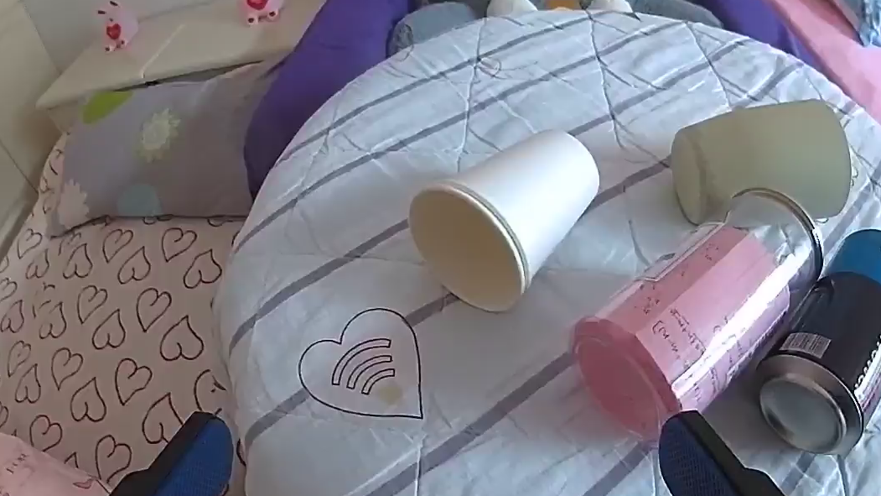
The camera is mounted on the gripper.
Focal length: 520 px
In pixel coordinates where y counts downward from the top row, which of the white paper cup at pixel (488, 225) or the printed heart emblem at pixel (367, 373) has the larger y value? the printed heart emblem
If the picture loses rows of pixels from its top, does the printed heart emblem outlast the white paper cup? yes
